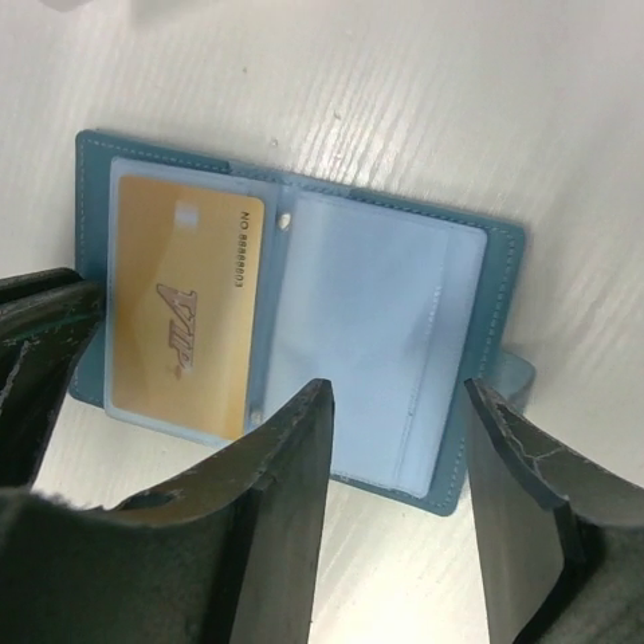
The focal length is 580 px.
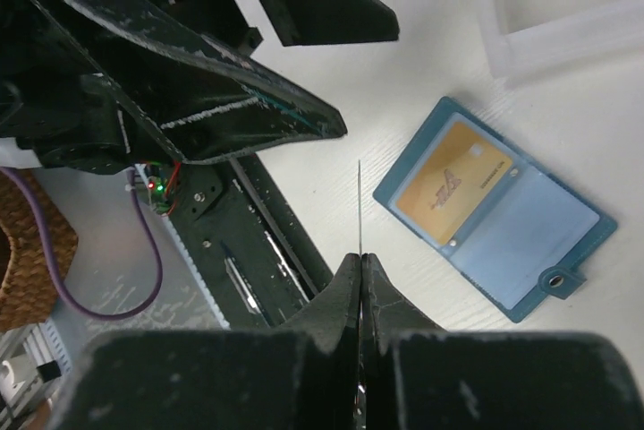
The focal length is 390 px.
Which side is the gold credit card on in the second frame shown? right
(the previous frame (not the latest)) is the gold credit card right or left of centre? left
